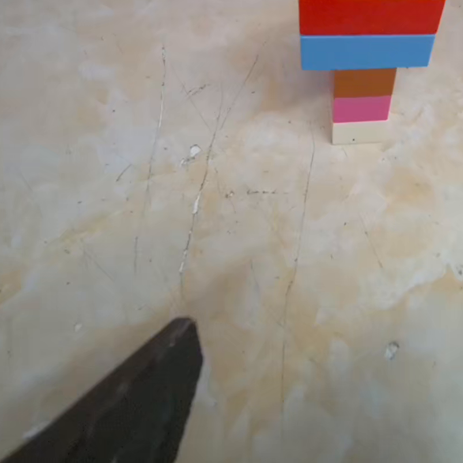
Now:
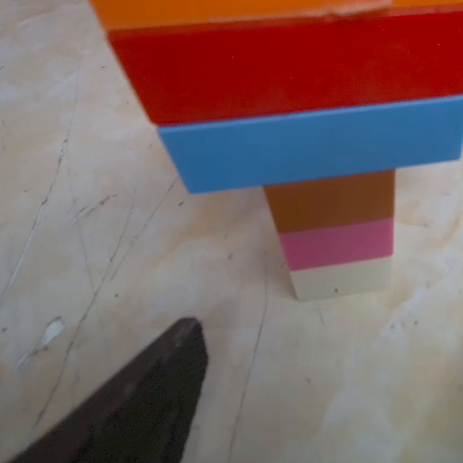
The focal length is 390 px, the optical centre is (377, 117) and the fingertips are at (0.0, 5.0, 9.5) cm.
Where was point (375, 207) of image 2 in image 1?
[384, 88]
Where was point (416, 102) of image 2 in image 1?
[412, 35]
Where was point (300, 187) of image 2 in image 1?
[351, 72]
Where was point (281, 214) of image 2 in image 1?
[338, 87]
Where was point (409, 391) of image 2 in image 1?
[391, 184]
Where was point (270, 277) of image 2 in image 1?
[315, 133]
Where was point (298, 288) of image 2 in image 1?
[334, 136]
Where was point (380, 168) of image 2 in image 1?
[391, 66]
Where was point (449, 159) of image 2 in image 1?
[422, 66]
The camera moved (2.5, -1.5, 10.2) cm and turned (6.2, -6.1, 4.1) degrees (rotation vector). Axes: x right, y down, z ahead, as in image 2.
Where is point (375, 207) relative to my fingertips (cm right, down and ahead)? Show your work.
In image 1: (384, 88)
Lens distortion: small, but non-square pixels can throw off triangulation
Estimated depth ≈ 10.0 cm
Right of the camera = (x - centre x) · depth / focal length = (375 - 377) · 10.0 / 390 = -0.1 cm
Down from the camera = (y - centre y) · depth / focal length = (207 - 117) · 10.0 / 390 = 2.3 cm
Offset = (right, down, depth) - fingertips = (-0.1, 2.3, 10.0) - (0.0, 5.0, 9.5) = (-0.1, -2.7, 0.5) cm
Would closing now pinch that exact spot? no
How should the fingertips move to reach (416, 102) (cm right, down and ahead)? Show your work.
In image 1: (412, 35)
Lens distortion: small
Corrected for the turn = (412, 35) rotated by (-6.2, 6.1, -4.1) degrees = (449, 74)
Parallax in x = 449 - 416 = 33 px
Pixels from centre = 449 - 377 = 72 px
Depth = (focal length · move right - pixels from centre · move ahead) / parallax = (390 · 2.5 - 72 · 10.2) / 33 = (975 - 734.4) / 33 = 240.6 / 33 = 7.3 cm
Right of the camera = (x - centre x) · depth / focal length = (416 - 377) · 7.3 / 390 = 0.7 cm
Down from the camera = (y - centre y) · depth / focal length = (102 - 117) · 7.3 / 390 = -0.3 cm
Offset = (right, down, depth) - fingertips = (0.7, -0.3, 7.3) - (0.0, 5.0, 9.5) = (0.7, -5.3, -2.2) cm
Would closing now pinch that exact spot? no
